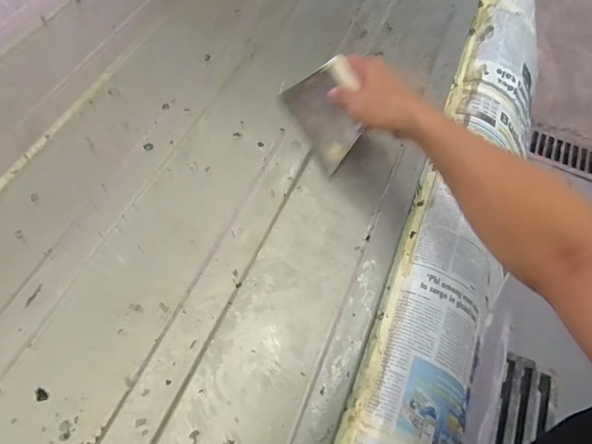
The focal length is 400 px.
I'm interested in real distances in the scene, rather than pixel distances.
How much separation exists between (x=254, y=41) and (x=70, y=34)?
0.274 m

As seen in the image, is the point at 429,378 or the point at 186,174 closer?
the point at 429,378

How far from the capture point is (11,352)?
15.55 inches

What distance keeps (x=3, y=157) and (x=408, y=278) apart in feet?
1.675

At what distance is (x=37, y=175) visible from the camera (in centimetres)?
48.4

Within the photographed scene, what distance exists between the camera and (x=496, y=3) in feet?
2.355

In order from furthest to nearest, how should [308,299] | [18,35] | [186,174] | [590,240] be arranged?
[18,35] > [186,174] > [308,299] > [590,240]

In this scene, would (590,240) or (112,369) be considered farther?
(112,369)

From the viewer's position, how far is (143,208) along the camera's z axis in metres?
0.473

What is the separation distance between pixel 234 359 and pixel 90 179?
10.76 inches

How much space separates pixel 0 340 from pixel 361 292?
1.190 feet

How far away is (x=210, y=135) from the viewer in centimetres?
52.1

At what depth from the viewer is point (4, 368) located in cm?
38.9

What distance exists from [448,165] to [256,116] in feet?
0.860

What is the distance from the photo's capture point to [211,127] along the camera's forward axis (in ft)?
1.725

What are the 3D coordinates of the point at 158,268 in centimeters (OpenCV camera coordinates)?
(-14.9, 4.9, 44.4)

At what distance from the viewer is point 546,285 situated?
1.186 ft

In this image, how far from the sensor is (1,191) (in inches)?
18.63

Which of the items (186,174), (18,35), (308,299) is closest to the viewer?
(308,299)

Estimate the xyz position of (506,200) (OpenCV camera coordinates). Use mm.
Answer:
(193, -20, 368)

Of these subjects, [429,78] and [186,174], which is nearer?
[186,174]

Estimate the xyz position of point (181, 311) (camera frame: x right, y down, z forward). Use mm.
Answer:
(-118, 91, 423)

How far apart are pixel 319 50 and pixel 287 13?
0.094 m
